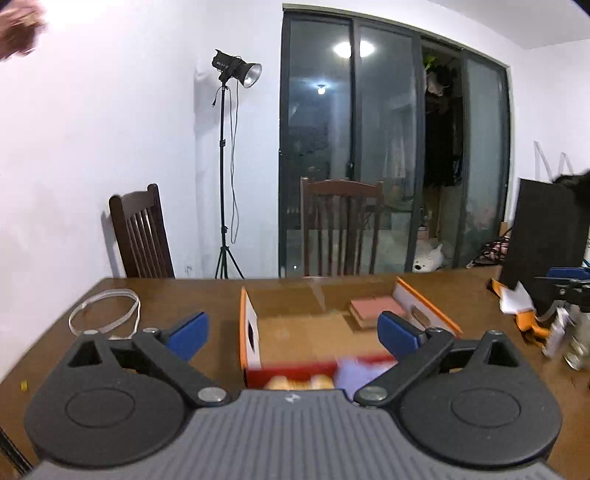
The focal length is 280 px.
Depth-wise, the open cardboard box near (295, 332) exceeds the point at (492, 340) by 0.42m.
The camera sees the point at (401, 344) at a depth of 0.11m.
The image puts the point at (527, 275) at a depth of 0.54m.
The camera sees the point at (171, 467) at a depth of 0.03m.
Looking through the camera, the point at (344, 65) is about 1.82m away.
The distance between the lens and the point at (122, 243) is 0.72m.
From the lens, the point at (104, 349) is about 0.07m away.
The distance separating the open cardboard box near (295, 332) and the point at (492, 340) is roughly 0.44m.
